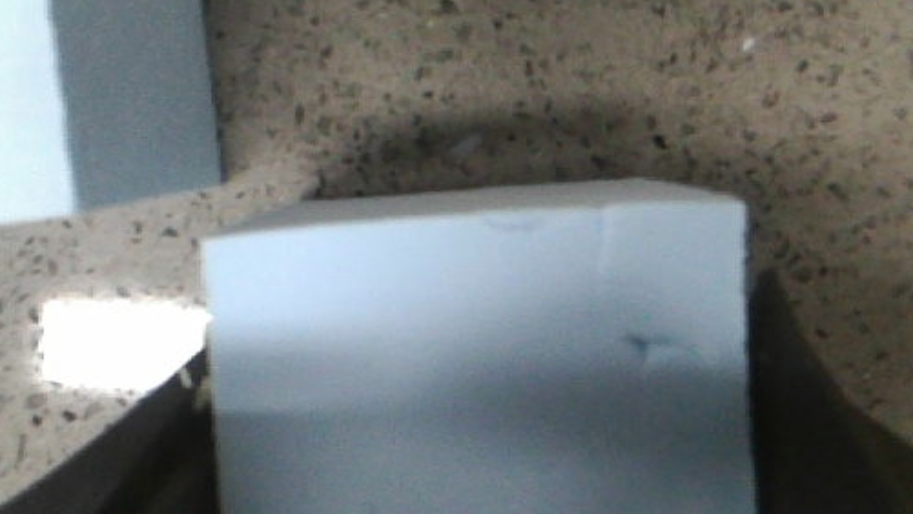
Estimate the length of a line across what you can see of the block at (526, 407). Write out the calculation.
Real size: about 5.9 cm
Edges: (217, 422), (745, 398)
Size in the image = sqrt((745 - 217)^2 + (422 - 398)^2) = 529 px
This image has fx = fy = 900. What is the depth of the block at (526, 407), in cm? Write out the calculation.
Depth = focal length * real size / size in the image = 900 * 5.9 / 529 = 10.0 cm
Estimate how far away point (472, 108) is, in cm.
15.8
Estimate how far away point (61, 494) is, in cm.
8.0
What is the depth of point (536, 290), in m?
0.100
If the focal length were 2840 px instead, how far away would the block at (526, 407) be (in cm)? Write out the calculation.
Depth = focal length * real size / size in the image = 2840 * 5.9 / 529 = 31.7 cm
